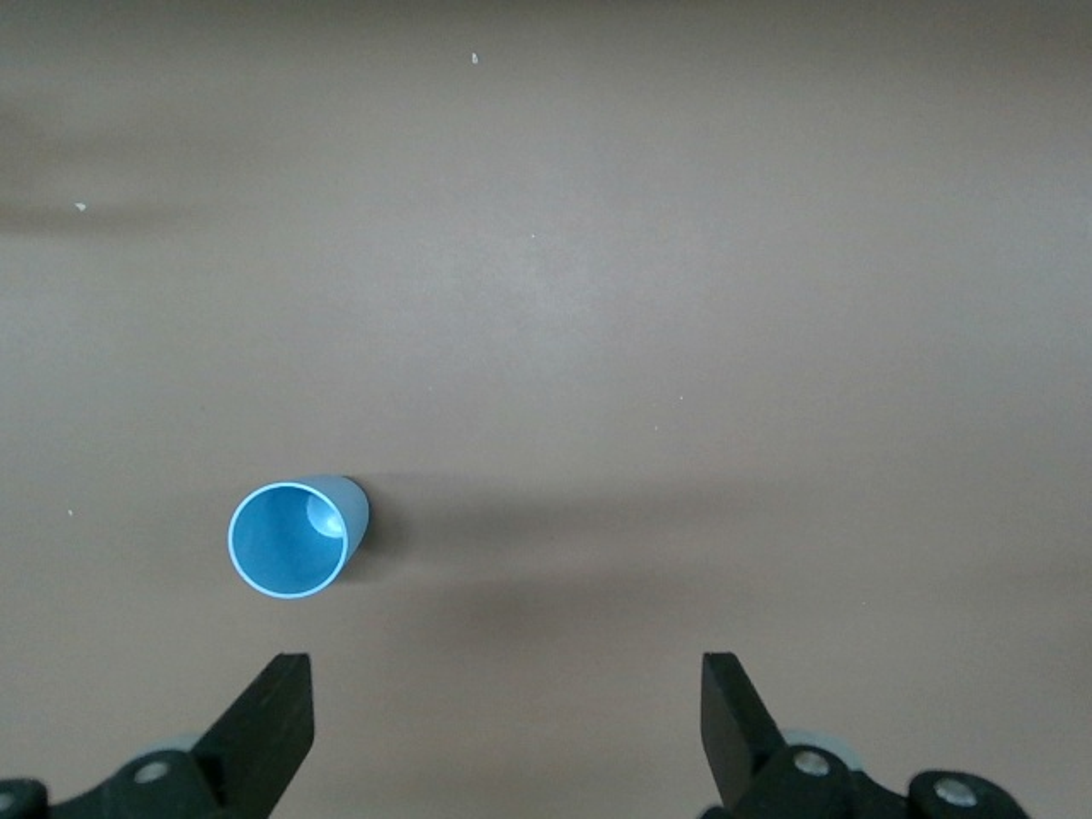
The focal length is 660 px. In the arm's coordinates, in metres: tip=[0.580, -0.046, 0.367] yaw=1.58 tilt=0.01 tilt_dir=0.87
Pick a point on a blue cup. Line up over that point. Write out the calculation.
Blue cup: at (297, 529)
Spot straight below the gripper: (536, 450)
Gap right in the picture ≈ -0.186 m
Gap up in the picture ≈ -0.054 m
Picture right, in the arm's axes = (cos(yaw), sin(yaw)) = (cos(1.58), sin(1.58)) = (-0.009, 1.000)
Picture up, in the arm's axes = (-sin(yaw), cos(yaw)) = (-1.000, -0.009)
Move = gap right × picture right + gap up × picture up = -0.186 × (-0.009, 1.000) + (-0.054) × (-1.000, -0.009) = (0.056, -0.186) m
New position = tip + move = (0.580, -0.046) + (0.056, -0.186) = (0.636, -0.232) m
Distance to move = √(0.056² + (-0.186)²) = 0.194 m
Lined up already (within 0.02 m)? 0.194 ≥ 0.02, so no
